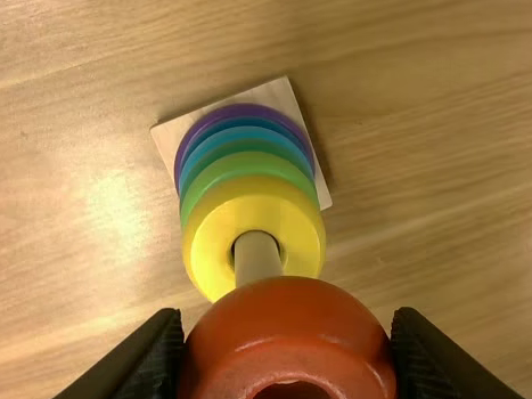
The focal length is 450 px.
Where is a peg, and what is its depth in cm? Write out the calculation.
Location: (256, 260)
Endpoints: (233, 261), (278, 252)
Apparent span = sqrt((278 - 233)**2 + (261 - 252)**2) = 46 px
Actual span ~ 1.4 cm
Distance from the camera = focal length * actual span / apparent span = 450 * 1.4 / 46 = 13.7 cm
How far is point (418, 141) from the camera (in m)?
0.290
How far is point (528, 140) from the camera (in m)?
0.299
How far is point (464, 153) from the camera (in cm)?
29.6
